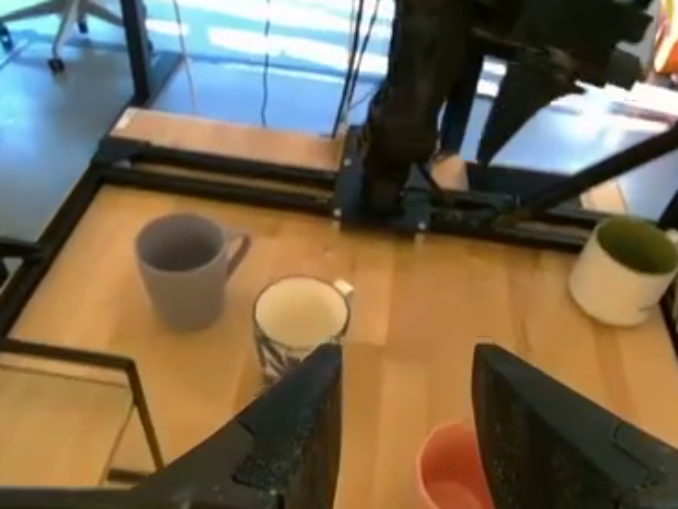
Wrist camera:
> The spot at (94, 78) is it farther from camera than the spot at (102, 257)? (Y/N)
Y
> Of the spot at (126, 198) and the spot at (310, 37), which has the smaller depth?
The spot at (126, 198)
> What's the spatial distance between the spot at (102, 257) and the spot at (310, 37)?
2.240 meters
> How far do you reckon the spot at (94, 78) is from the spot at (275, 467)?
2.617 meters
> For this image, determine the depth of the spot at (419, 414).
0.587 meters
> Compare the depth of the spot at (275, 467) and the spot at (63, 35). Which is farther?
The spot at (63, 35)
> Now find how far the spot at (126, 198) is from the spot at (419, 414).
0.460 meters
